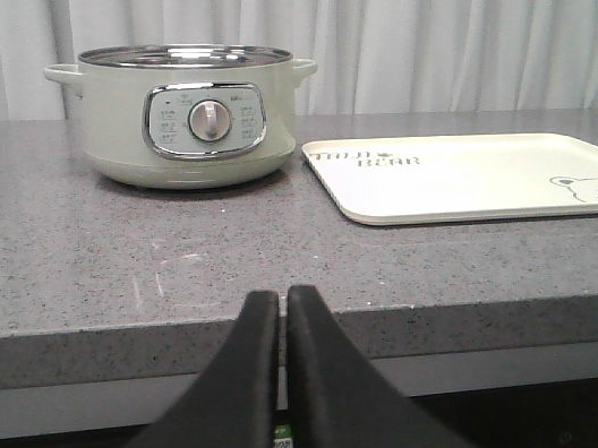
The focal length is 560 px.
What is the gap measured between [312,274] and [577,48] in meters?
0.87

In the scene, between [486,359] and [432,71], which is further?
[432,71]

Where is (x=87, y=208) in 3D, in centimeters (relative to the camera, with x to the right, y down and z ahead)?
(-20.6, -1.5, 54.2)

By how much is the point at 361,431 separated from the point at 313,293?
43 mm

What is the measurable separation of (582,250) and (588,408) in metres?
0.13

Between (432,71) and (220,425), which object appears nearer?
(220,425)

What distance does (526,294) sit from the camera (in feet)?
1.34

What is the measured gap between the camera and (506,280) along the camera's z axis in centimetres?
42.8

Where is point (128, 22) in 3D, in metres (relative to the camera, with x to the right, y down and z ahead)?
(-0.279, -0.331, 0.892)

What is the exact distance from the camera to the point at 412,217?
1.671ft

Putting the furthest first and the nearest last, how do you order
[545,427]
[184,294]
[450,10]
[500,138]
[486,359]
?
1. [450,10]
2. [500,138]
3. [545,427]
4. [486,359]
5. [184,294]

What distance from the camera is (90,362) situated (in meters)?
0.36

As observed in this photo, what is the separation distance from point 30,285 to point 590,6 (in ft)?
3.40

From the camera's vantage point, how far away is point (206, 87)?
20.54 inches

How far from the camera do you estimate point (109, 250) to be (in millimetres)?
460

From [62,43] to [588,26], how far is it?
0.92 metres

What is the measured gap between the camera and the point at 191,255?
454 mm

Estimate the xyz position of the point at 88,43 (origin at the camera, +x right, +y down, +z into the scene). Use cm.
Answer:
(-33.7, -29.0, 87.4)

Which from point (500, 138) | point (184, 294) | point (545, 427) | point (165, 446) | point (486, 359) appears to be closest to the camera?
point (165, 446)

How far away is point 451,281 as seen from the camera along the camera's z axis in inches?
16.72

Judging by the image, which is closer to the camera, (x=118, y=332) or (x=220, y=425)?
(x=220, y=425)

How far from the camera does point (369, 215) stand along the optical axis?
1.660ft

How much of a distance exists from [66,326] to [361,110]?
742 millimetres
